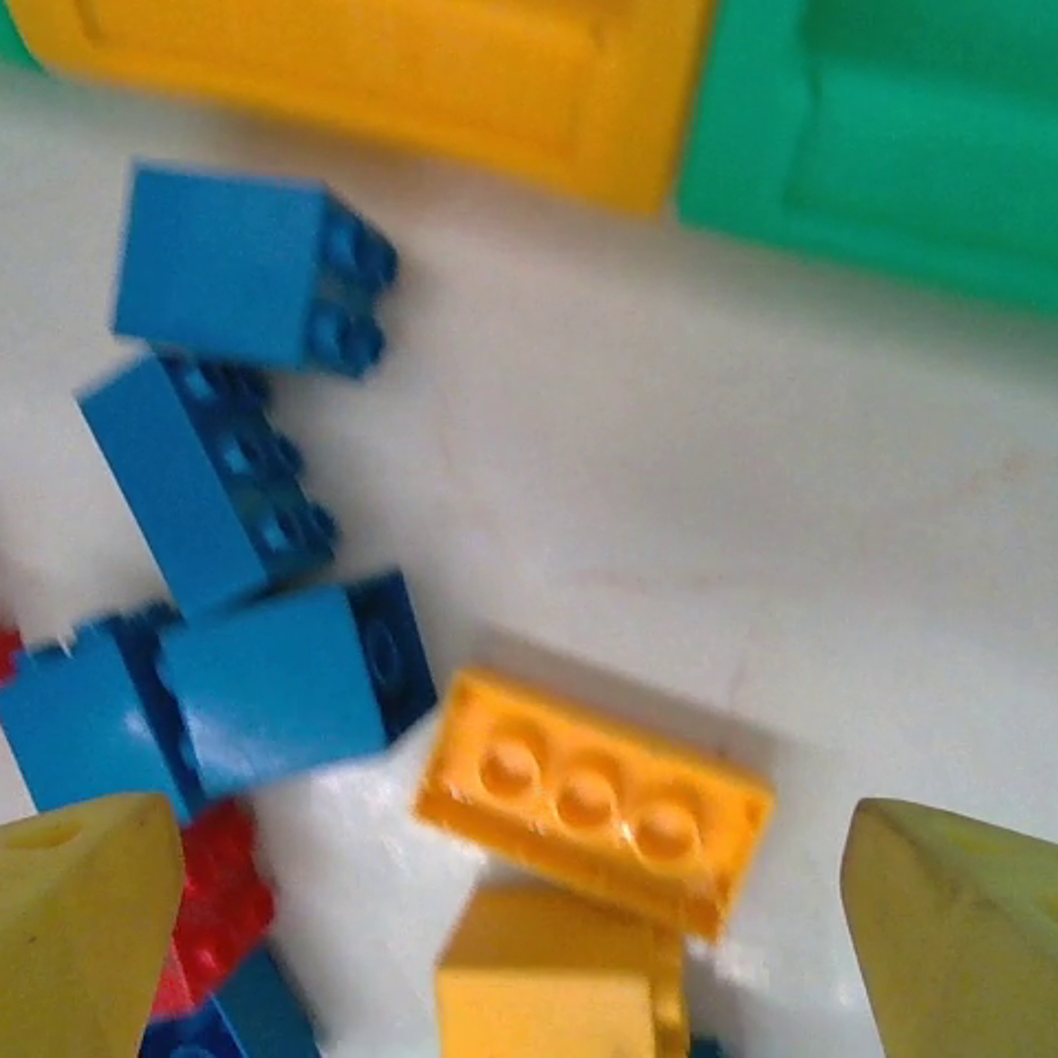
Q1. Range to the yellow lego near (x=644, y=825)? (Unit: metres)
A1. Depth: 0.164 m.

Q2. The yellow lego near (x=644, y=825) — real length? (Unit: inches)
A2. Roughly 2.4 in at its longest.

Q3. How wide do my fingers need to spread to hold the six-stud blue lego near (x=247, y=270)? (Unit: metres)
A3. Around 0.031 m across.

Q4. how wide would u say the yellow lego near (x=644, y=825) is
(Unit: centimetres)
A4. That'd be about 3.2 cm.

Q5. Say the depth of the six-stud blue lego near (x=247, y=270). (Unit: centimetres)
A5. The six-stud blue lego near (x=247, y=270) sits about 15.1 cm away.

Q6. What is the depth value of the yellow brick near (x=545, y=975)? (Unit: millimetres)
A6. Looks like 148 mm.

